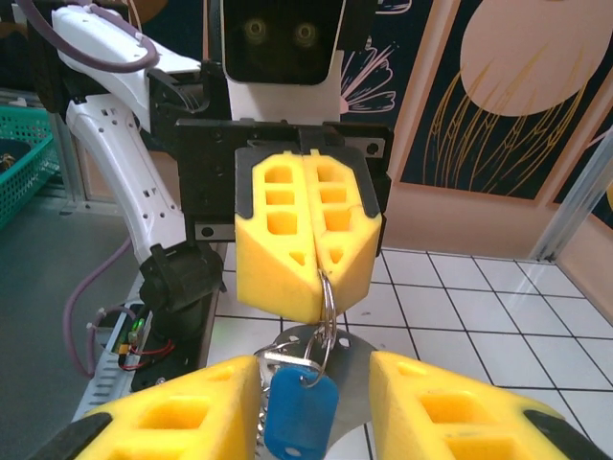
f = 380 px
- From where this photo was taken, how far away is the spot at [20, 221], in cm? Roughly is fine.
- 65 cm
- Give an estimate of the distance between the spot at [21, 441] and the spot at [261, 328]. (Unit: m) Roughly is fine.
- 0.29 m
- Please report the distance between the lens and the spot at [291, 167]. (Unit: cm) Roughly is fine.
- 14 cm
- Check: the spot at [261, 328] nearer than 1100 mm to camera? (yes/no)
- yes
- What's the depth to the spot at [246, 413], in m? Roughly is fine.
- 0.08 m
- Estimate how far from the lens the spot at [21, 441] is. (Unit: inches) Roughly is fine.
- 15 in
